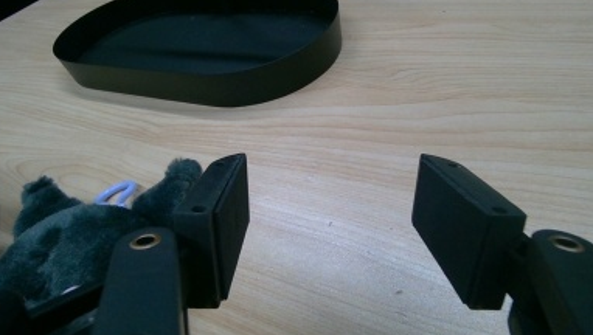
how much deeper in the frame is pixel (308,281) than pixel (575,283) Around 9.8 centimetres
Estimate how far from the lens pixel (197,213) is. Around 7.0 centimetres
Identify whichever of pixel (157,120) and pixel (157,25) lies farther from the camera. Pixel (157,25)
Find the distance between pixel (575,283) and pixel (334,48). Around 23.7 centimetres
